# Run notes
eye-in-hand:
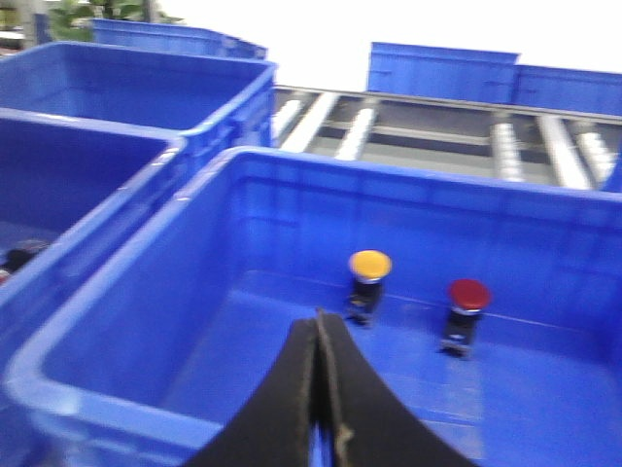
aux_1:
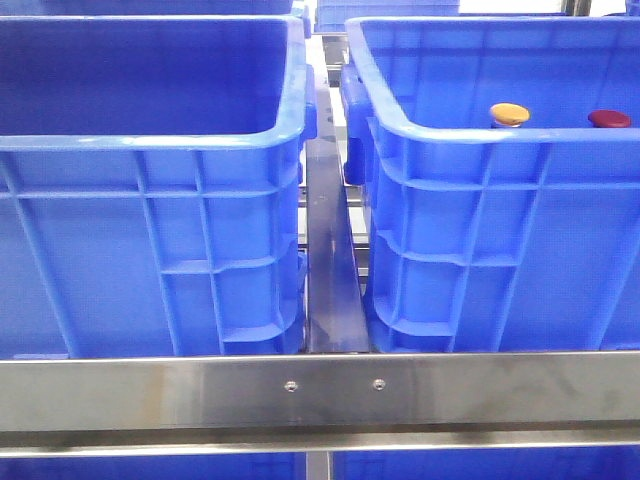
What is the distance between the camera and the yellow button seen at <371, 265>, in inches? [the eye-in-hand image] 19.1
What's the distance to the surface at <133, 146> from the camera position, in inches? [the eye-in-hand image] 21.2
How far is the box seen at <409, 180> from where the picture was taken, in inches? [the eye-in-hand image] 18.7
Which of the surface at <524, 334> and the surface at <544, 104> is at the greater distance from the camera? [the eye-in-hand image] surface at <544, 104>
